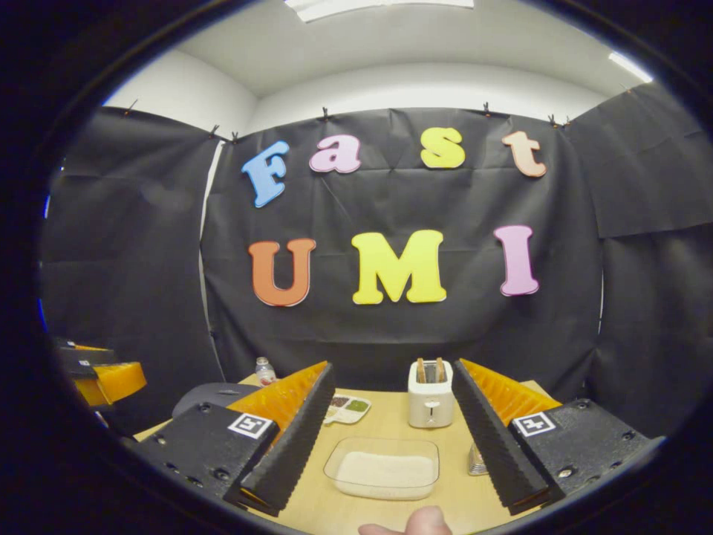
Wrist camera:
1. Of the surface at (338, 199) and the surface at (359, 432), which sits deeper in the scene?
The surface at (338, 199).
2. Is the separation between the surface at (551, 241) and the camera under 60 in?
Yes.
3. depth of the surface at (258, 114)
In inches, please.
Approximately 59.2 in.
